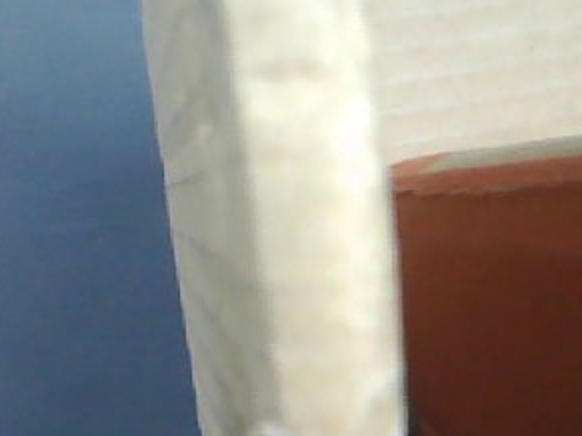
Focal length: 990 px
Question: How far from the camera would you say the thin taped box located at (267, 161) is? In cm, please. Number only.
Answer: 8.2

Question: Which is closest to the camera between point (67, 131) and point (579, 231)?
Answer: point (579, 231)

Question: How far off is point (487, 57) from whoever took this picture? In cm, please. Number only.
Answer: 27.0

